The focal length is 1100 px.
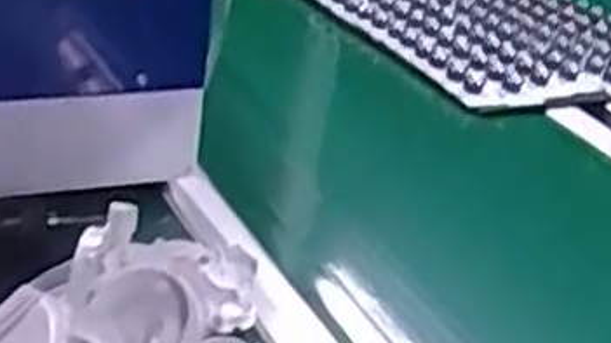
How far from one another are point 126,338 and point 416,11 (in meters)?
0.761

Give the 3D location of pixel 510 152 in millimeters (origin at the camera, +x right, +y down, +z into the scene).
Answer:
(198, -18, 1078)

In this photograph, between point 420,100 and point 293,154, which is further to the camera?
point 293,154

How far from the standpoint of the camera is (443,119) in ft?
3.646

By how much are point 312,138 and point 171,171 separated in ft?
2.322

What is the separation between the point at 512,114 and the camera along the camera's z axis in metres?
1.072

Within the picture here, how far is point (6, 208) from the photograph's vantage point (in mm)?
725

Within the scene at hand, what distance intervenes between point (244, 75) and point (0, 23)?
2.361 feet

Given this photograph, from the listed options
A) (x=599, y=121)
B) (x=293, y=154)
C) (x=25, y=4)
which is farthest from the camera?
(x=293, y=154)

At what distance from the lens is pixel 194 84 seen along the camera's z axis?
30.49 inches

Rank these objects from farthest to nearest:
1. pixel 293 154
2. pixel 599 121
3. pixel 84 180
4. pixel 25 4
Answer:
pixel 293 154
pixel 599 121
pixel 84 180
pixel 25 4

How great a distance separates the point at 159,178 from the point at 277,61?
613 millimetres

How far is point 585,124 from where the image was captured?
3.431ft

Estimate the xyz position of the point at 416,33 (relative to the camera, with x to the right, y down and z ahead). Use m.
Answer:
(0.116, -0.143, 1.162)

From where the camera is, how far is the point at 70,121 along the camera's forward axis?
2.427 feet

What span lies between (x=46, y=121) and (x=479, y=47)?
545 mm

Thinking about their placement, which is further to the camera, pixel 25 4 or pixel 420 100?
pixel 420 100

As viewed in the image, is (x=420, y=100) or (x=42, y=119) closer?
(x=42, y=119)

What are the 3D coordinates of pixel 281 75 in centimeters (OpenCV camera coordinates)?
(-3.2, -12.3, 141.5)

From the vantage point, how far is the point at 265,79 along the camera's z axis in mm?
1416

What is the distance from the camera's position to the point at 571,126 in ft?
3.419

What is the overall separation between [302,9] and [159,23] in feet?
1.980

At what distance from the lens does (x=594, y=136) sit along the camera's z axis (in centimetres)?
102.8
